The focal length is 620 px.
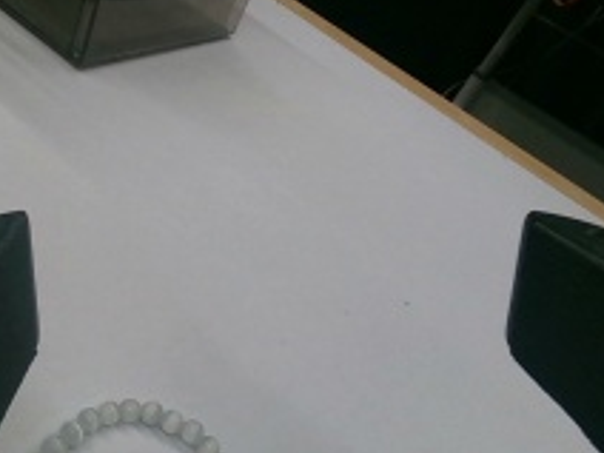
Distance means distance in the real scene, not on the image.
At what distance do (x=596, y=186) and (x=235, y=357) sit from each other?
67.60 inches

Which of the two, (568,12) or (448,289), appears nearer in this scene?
(448,289)

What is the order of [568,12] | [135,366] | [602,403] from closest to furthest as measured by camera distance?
[602,403]
[135,366]
[568,12]

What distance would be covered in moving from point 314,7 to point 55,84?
196.6 cm

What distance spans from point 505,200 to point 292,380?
0.752 feet

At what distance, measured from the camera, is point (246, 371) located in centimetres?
18.7

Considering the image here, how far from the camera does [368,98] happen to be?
1.340ft

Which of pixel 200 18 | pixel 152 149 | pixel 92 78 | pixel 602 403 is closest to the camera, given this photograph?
pixel 602 403

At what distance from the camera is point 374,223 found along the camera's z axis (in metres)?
0.290

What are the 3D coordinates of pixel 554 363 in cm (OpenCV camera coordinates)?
(3.6, 2.0, 9.7)

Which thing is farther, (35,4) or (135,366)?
(35,4)

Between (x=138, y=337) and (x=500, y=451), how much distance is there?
0.408 feet

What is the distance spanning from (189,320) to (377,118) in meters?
0.232

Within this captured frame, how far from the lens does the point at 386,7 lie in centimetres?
191.4

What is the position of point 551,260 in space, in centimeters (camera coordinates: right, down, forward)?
(3.6, 0.5, 9.6)

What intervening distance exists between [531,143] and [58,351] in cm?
172.7

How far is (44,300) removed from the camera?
169mm

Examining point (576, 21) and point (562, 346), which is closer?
point (562, 346)

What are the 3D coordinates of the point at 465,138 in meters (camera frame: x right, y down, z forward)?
(0.108, -0.059, 0.430)

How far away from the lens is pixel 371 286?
25.1 cm

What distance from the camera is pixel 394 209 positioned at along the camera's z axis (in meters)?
0.308

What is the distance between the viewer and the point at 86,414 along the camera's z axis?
5.90 inches

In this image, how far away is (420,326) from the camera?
246mm
